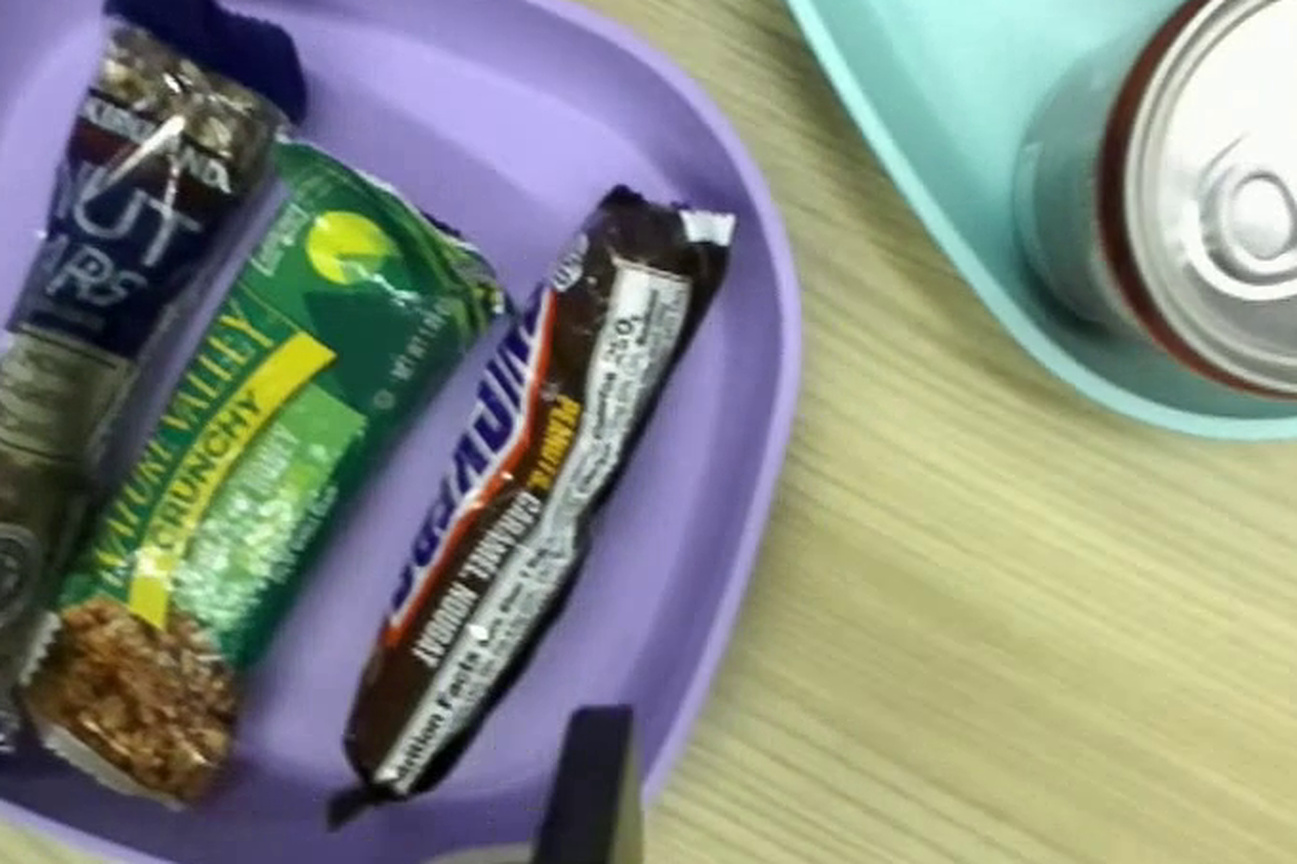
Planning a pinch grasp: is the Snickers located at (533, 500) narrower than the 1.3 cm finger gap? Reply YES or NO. NO.
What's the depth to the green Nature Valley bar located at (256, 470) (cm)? About 26.2 cm.
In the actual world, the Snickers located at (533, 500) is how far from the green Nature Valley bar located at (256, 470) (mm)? About 52 mm.
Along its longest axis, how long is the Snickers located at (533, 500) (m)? About 0.126 m.
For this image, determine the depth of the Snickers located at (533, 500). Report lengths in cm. About 26.2 cm.
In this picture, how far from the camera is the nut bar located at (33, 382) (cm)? About 25.8 cm.
